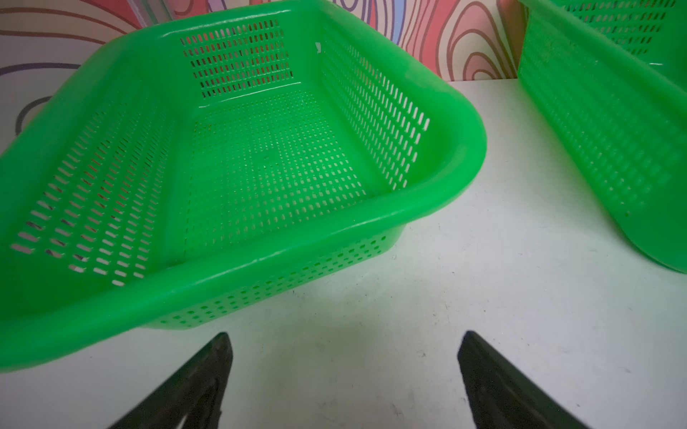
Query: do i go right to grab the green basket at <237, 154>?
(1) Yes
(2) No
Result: (2)
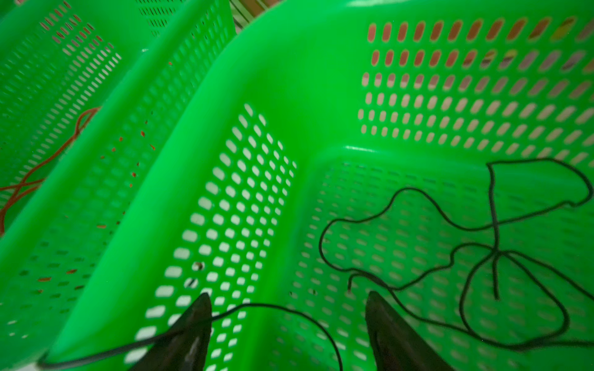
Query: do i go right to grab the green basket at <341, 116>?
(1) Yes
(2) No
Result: (1)
